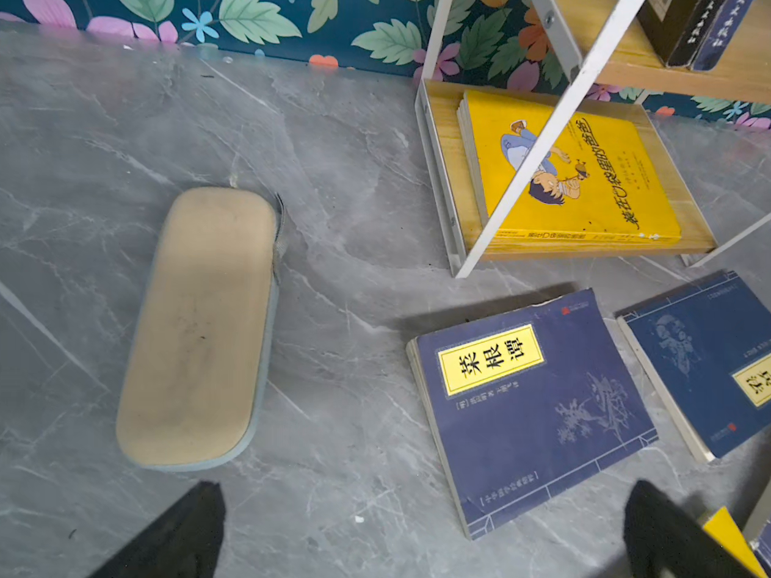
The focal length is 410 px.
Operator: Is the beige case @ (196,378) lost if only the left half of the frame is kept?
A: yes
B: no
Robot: B: no
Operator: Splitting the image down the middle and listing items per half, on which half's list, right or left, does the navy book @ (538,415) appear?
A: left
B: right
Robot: B: right
